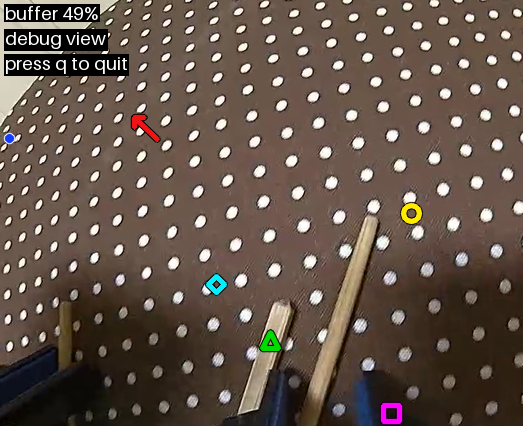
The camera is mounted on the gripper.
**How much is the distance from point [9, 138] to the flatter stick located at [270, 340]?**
178 millimeters.

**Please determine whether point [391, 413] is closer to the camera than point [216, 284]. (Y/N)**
Y.

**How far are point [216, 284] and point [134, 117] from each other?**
83 millimeters.

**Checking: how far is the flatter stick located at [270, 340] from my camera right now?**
122 millimeters.

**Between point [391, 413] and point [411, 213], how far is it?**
62 millimeters.

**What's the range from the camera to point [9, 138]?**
196 millimeters.

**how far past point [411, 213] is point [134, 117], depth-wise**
45 millimeters.

